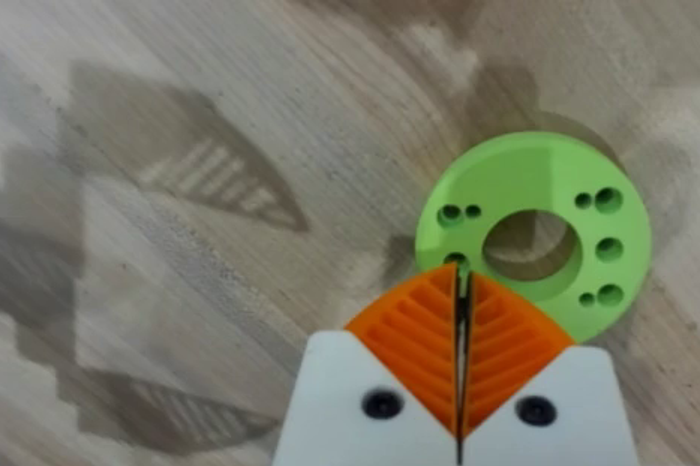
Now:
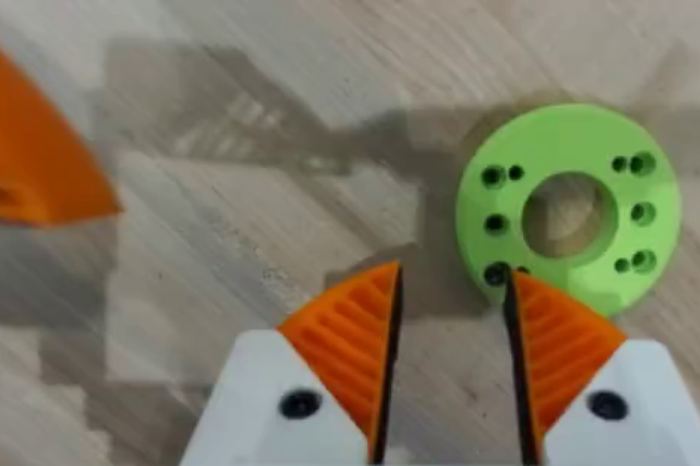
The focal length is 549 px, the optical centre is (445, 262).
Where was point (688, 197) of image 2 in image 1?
[656, 236]
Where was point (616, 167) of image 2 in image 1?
[580, 203]
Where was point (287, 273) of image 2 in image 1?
[242, 275]
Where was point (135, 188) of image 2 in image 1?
[93, 184]
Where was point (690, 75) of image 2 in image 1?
[671, 111]
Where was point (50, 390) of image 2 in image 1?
[29, 361]
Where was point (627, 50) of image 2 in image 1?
[603, 79]
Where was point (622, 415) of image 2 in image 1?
on the gripper
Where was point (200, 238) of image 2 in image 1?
[158, 237]
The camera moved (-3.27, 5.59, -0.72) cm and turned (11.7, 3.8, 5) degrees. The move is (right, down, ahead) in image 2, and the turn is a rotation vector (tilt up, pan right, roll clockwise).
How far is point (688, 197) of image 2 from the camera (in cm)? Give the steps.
Same point in image 1: (656, 236)
Lens distortion: small
Corrected for the turn = (656, 236) rotated by (-11.7, -3.8, -5) degrees = (618, 331)
Parallax in y = 331 - 197 = 134 px
Pixels from centre = 331 - 262 = 69 px
Depth = (focal length · move down - pixels from centre · move ahead) / parallax = (549 · 5.59 - 69 · (-0.72)) / 134 = (3068.91 - (-49.68)) / 134 = 3118.59 / 134 = 23.3 cm
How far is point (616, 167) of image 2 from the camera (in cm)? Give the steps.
Same point in image 1: (580, 203)
Lens distortion: small
Corrected for the turn = (580, 203) rotated by (-11.7, -3.8, -5) degrees = (541, 306)
Parallax in y = 306 - 167 = 139 px
Pixels from centre = 306 - 262 = 44 px
Depth = (focal length · move down - pixels from centre · move ahead) / parallax = (549 · 5.59 - 44 · (-0.72)) / 139 = (3068.91 - (-31.68)) / 139 = 3100.59 / 139 = 22.3 cm
